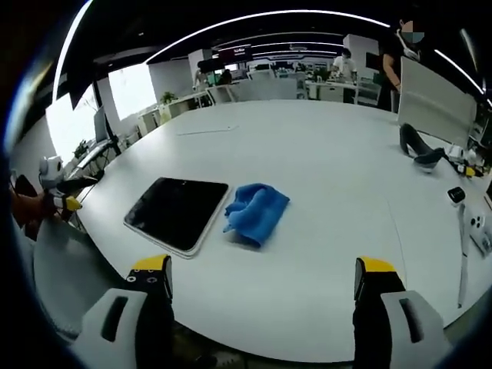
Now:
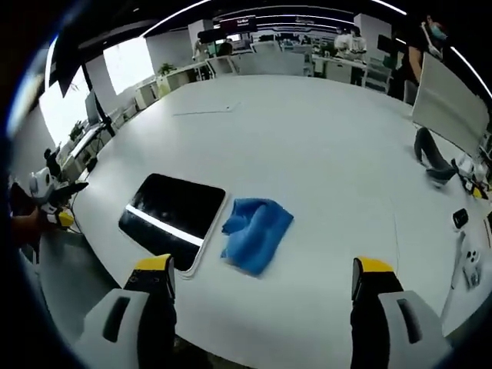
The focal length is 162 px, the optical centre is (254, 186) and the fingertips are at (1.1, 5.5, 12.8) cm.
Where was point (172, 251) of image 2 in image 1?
[174, 237]
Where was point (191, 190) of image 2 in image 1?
[195, 187]
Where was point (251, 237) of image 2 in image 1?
[251, 212]
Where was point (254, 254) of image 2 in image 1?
[255, 226]
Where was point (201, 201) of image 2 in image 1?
[204, 195]
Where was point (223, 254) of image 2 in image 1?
[225, 229]
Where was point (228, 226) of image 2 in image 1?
[230, 208]
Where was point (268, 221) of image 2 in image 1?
[267, 201]
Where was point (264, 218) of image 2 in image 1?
[263, 197]
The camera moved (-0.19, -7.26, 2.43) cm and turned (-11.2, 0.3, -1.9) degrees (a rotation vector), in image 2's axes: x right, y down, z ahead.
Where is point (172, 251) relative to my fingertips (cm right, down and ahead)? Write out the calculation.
Match in image 1: (174, 237)
Lens distortion: too large to triangulate
Depth by eye ≈ 21.5 cm
Right of the camera ≈ -12.9 cm
Down from the camera ≈ 10.3 cm
Offset = (right, down, depth) − fingertips = (-12.9, 10.3, 21.5) − (1.1, 5.5, 12.8) = (-14.0, 4.8, 8.7) cm
Would closing now pinch that exact spot? no
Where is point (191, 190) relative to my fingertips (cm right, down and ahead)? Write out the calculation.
Match in image 1: (195, 187)
Lens distortion: small
With the camera's turn undone = (195, 187) rotated by (11.2, -0.3, 1.9) degrees = (193, 153)
Parallax in y = 153 − 190 = -37 px
Pixels from centre = 153 − 186 = -33 px
Depth = (focal length × move down − pixels from centre × move ahead) / parallax = (162 × (-7.26) − (-33) × 2.43) / (-37) = (-1176.12 − (-80.19)) / (-37) = -1095.93 / (-37) = 29.6 cm
Right of the camera ≈ -12.4 cm
Down from the camera ≈ 0.8 cm
Offset = (right, down, depth) − fingertips = (-12.4, 0.8, 29.6) − (1.1, 5.5, 12.8) = (-13.5, -4.7, 16.8) cm
Would closing now pinch that exact spot? no
